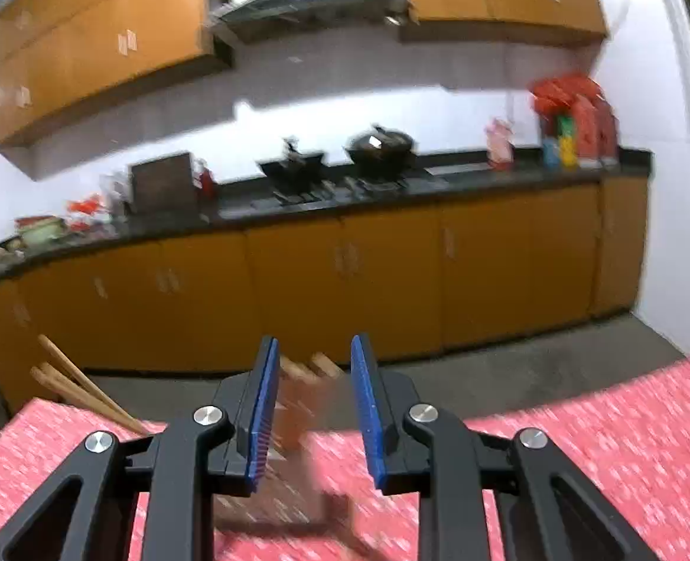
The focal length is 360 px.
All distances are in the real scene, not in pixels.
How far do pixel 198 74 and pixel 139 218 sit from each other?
82.6cm

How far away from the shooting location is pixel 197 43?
1.246 meters

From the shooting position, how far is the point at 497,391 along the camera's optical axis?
132.4 cm

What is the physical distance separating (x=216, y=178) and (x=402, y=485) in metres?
1.970

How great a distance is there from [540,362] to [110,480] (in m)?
1.671

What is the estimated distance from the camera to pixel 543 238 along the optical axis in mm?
1368

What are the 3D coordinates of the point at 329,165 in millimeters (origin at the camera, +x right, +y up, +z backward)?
(-73, 587, -1800)

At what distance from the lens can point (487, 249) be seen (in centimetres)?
138.6

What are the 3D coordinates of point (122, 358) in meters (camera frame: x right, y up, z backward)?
(-1.123, -0.421, -1.589)

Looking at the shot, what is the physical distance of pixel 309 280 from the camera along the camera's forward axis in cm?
142.6

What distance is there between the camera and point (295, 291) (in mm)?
1443

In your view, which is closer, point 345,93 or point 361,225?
point 361,225

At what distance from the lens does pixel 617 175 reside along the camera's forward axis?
1.260 m

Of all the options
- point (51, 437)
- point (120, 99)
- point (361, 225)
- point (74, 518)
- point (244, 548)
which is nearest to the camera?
point (74, 518)

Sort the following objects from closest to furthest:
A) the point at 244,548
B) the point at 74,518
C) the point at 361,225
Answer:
1. the point at 74,518
2. the point at 244,548
3. the point at 361,225

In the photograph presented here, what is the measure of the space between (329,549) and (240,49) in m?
2.027

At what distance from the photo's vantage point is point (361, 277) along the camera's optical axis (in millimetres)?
1423

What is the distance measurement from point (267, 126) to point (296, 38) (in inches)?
19.90

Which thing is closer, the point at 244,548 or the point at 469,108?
the point at 244,548

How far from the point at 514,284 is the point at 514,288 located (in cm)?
1.7

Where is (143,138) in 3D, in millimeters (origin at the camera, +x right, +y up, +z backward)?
(-1139, 795, -1729)

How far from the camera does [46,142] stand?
1.701 m

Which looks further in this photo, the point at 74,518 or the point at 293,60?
the point at 293,60
